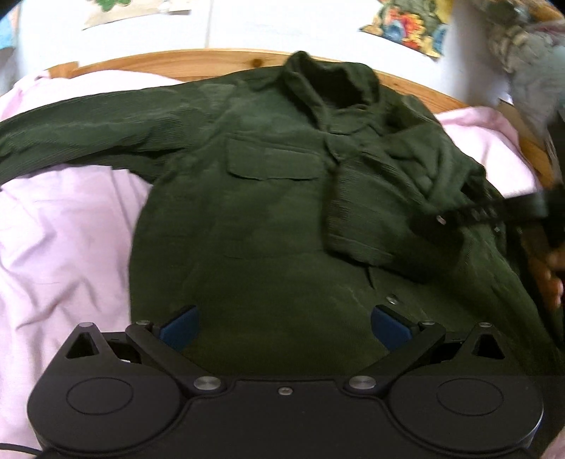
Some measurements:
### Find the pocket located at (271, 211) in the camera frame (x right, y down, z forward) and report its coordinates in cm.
-1.5, -3.6, 30.4

